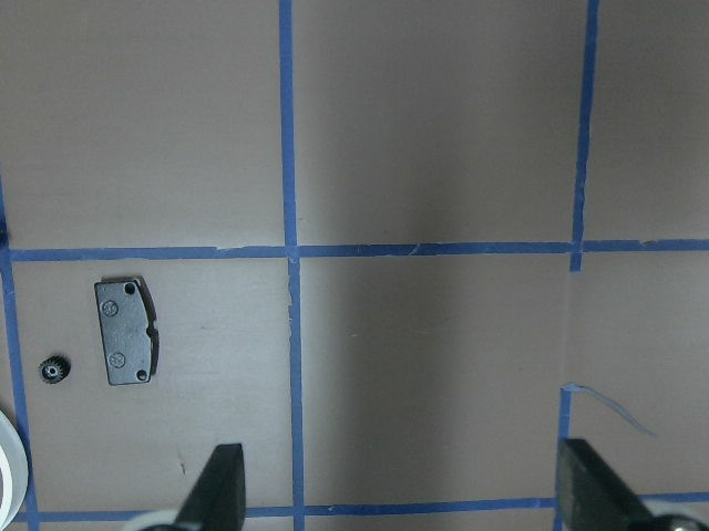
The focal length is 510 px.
- teleop check: sideways distance from claw to the gear? Roughly is fine. Tell me briefly.
- Looks like 11 in left.
- What is the remaining forward travel for the fingers to reach the gear? Roughly is fine. Tell me briefly.
- Something like 10 in.
